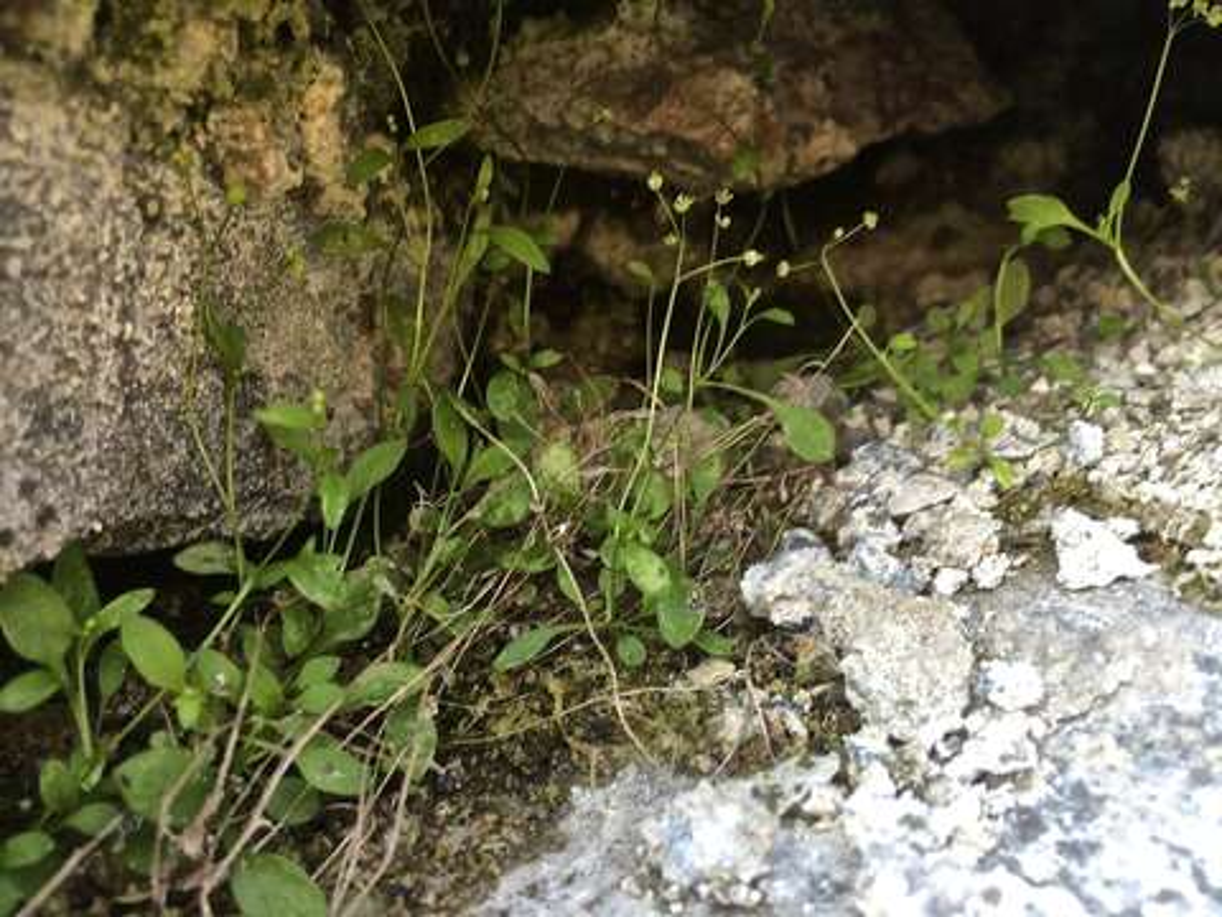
(1) Find the real distance, not the image one, between the green leaf at <161, 783> and the oval leaf at <154, 653>. In centimeters, please.
Solution: about 2.2 centimeters
(2) Tell me the distance between the camera and the surface at <502, 615>. In centimeters, please.
Solution: about 39.4 centimeters
(3) What's nearer the camera in this picture, the surface at <790, 6> or the oval leaf at <154, 653>?
Solution: the oval leaf at <154, 653>
(4) How far does the camera sit from the rock at <871, 640>, in centimeters?
Solution: about 36.8 centimeters
(5) Distance from camera: which is greater, the green leaf at <161, 783> or the surface at <1037, 434>?
Solution: the surface at <1037, 434>
(6) From the camera, how far is the surface at <1065, 722>, in centimeters?
Solution: about 34.8 centimeters
